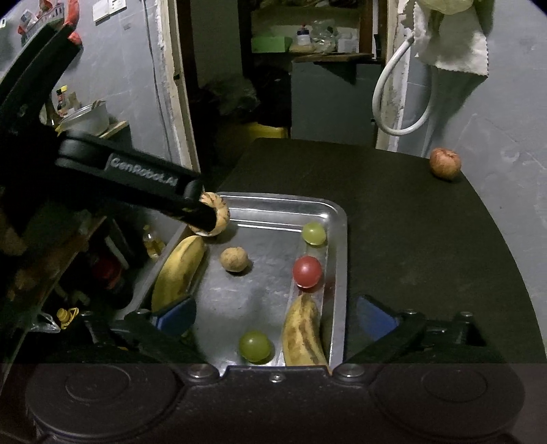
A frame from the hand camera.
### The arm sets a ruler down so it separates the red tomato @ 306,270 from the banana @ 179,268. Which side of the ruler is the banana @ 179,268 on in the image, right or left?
Left.

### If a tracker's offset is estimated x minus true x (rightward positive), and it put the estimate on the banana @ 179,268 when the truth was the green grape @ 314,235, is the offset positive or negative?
Negative.

